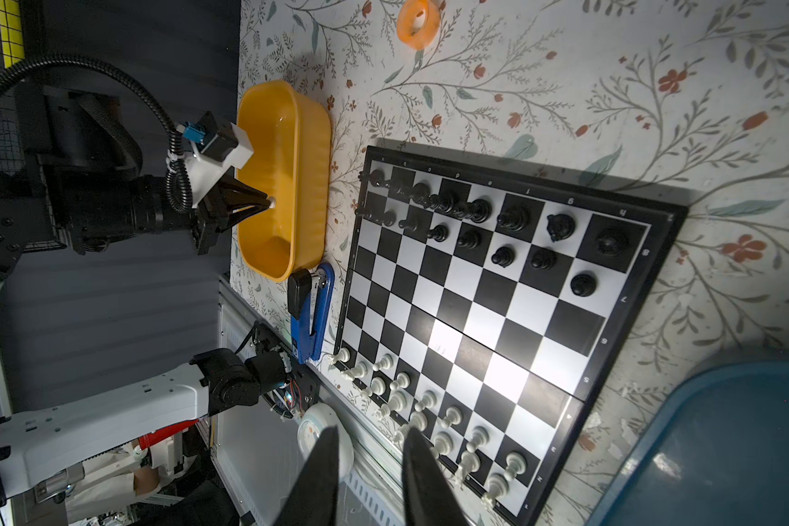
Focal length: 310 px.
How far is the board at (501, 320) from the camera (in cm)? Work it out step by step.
Real size ≈ 27.4 cm
Endpoints: (351, 247), (607, 373)
Apparent size = sqrt((607 - 351)^2 + (373 - 247)^2) = 285 px
Distance = focal length * real size / apparent size = 310 * 27.4 / 285 = 29.8 cm
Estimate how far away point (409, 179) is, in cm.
32.2
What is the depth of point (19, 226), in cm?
25.4
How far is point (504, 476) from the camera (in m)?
0.285
